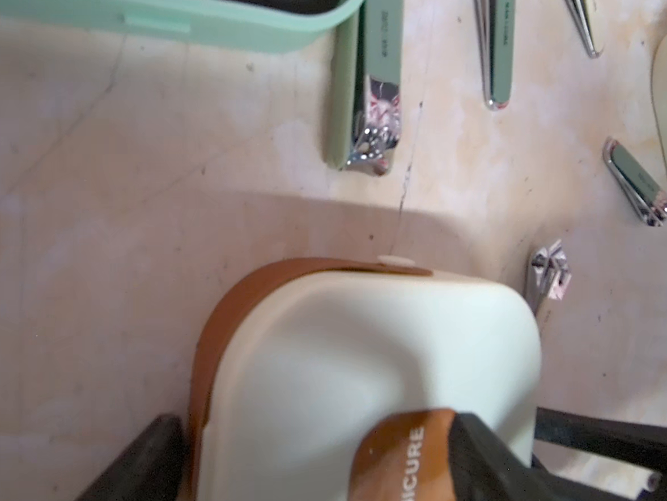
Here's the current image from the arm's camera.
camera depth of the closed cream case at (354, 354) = 3.6 in
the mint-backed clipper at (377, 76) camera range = 4.1 in
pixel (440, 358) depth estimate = 4.2 in
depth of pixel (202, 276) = 3.8 in
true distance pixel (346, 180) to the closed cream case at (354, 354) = 2.0 in
